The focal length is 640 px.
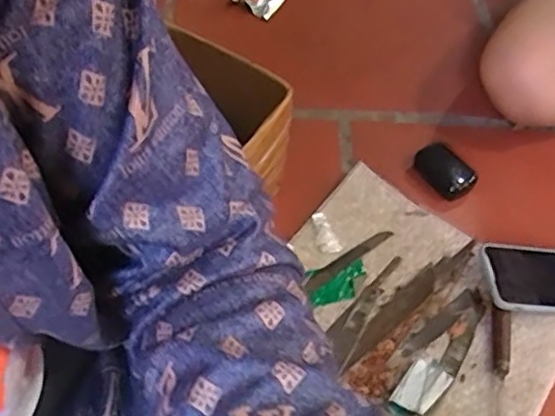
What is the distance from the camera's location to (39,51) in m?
0.20

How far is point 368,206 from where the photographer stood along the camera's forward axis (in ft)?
2.49

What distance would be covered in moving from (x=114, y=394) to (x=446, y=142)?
59.3cm

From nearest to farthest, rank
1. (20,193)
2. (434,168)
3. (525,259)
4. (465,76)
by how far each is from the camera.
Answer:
(20,193), (525,259), (434,168), (465,76)

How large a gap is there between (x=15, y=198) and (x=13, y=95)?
0.04m

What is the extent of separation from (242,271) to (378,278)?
460mm

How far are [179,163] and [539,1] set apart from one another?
0.71m

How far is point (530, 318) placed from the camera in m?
0.69

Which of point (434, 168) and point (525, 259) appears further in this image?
point (434, 168)

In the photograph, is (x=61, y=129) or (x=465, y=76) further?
(x=465, y=76)

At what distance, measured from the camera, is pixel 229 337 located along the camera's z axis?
0.822 feet

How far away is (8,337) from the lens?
243 millimetres

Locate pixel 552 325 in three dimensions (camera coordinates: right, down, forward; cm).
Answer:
(29.2, 12.5, 69.0)

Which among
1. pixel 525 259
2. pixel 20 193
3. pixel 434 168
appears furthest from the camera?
pixel 434 168

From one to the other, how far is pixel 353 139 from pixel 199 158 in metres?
0.59

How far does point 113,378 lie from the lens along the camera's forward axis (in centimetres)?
35.3

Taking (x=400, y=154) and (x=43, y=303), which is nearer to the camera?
(x=43, y=303)

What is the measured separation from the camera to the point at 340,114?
0.86m

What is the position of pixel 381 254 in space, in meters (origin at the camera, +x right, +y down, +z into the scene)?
(0.116, 0.053, 0.727)

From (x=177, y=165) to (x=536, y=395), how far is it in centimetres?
52.6

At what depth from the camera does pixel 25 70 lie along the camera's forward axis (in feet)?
0.67

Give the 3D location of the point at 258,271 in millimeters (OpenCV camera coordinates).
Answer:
(-8, 27, 276)

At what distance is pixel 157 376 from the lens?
268 mm
